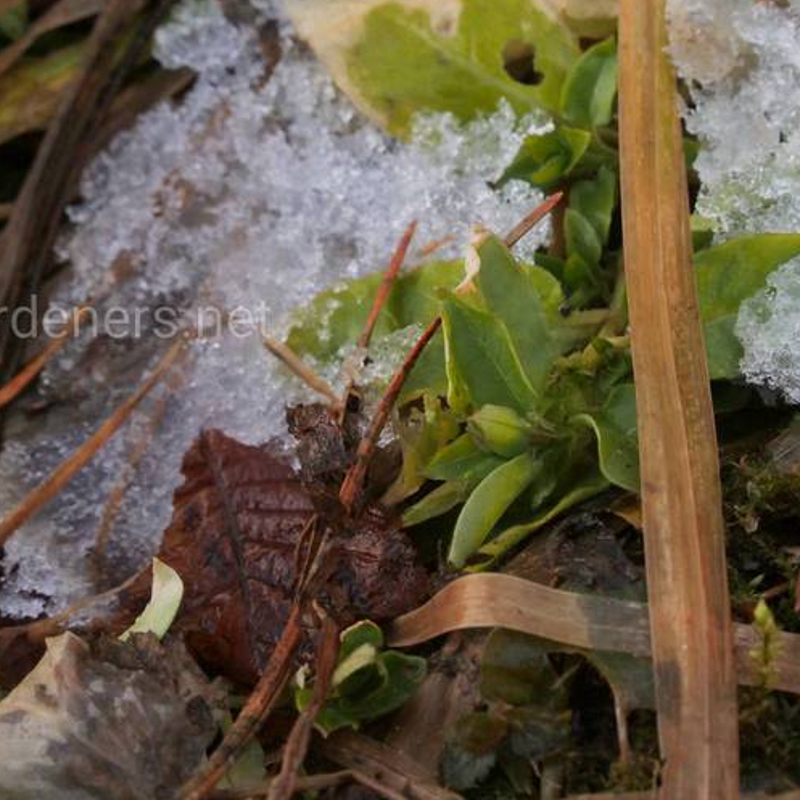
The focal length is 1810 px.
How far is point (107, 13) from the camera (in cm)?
22.8
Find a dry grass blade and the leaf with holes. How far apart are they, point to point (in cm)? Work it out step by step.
Dry grass blade: pixel (633, 636), depth: about 16.2 cm
Leaf with holes: pixel (462, 42), depth: about 20.8 cm
Difference across the image: about 6.2 cm
Depth difference = 20.8 - 16.2 = 4.6 cm
Total distance = sqrt(difference across the image^2 + depth difference^2) = sqrt(6.2^2 + 4.6^2) = 7.7 cm
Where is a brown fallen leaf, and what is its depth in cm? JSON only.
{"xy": [263, 551], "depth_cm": 17.9}
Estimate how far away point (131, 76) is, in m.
0.233
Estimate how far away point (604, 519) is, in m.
0.174
